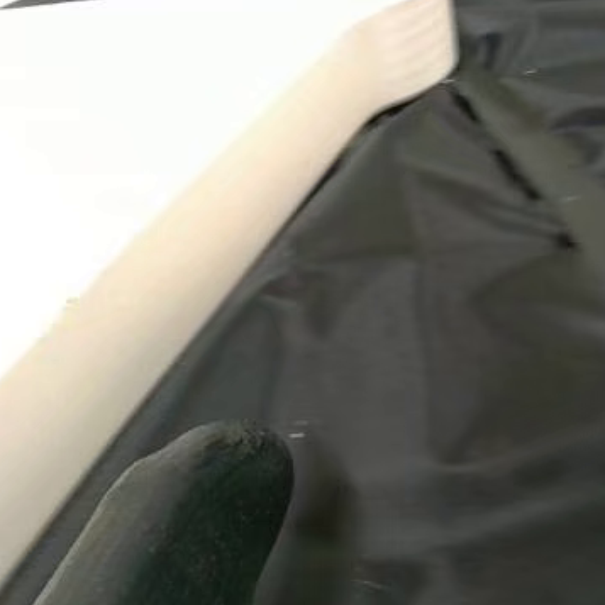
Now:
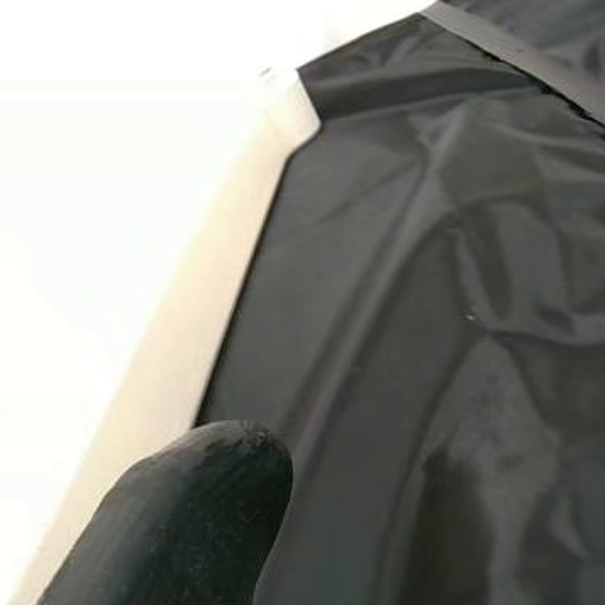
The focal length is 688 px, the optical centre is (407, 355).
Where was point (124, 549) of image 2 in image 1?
on the gripper
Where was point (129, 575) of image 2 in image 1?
on the gripper
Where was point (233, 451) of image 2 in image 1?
on the gripper
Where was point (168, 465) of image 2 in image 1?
on the gripper
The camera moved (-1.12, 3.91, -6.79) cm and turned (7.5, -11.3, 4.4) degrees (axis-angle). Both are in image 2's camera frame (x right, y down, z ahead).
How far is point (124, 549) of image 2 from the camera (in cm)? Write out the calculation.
In image 1: it moves with the camera, so can't triangulate
Depth ≈ 6.6 cm
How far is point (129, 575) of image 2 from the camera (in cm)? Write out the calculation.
In image 1: it moves with the camera, so can't triangulate
Depth ≈ 6.3 cm
